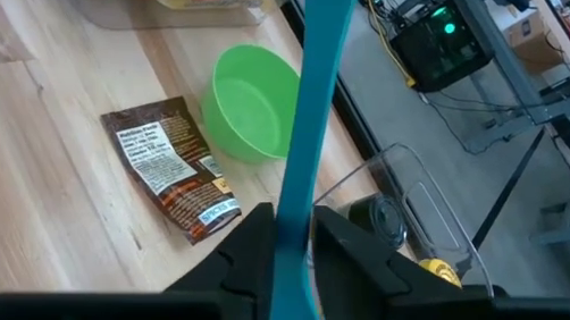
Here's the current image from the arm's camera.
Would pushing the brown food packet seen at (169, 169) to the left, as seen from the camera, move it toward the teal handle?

No.

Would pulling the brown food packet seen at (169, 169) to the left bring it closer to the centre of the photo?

No.

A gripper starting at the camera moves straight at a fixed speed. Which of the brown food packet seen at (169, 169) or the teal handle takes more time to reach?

The brown food packet.

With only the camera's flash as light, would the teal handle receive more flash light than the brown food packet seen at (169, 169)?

Yes.

